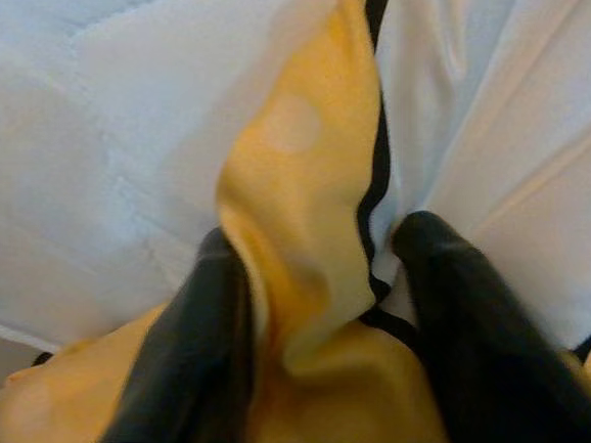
greater camera distance (the spot at (135,305), the spot at (296,252)):
the spot at (135,305)
the spot at (441,212) depth from viewpoint:
9.6cm
the spot at (278,279) depth:
7.4cm
the spot at (182,227) depth:
9.6cm
the spot at (54,405) camera range:
8.8cm
the spot at (390,216) depth (from camera):
9.2cm
